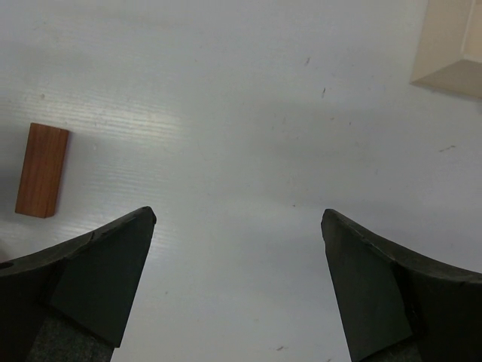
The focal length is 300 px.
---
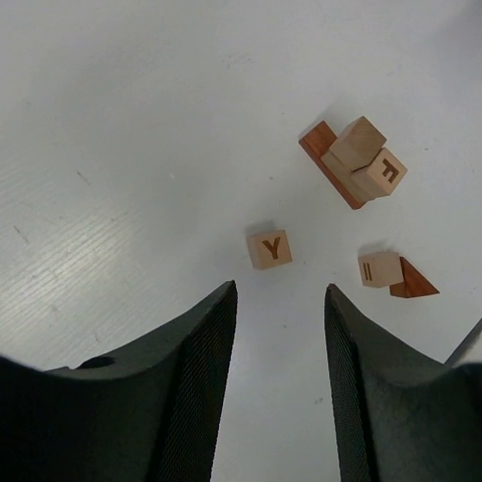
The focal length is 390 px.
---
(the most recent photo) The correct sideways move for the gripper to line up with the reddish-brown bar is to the right.
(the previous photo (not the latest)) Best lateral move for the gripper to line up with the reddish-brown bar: left.
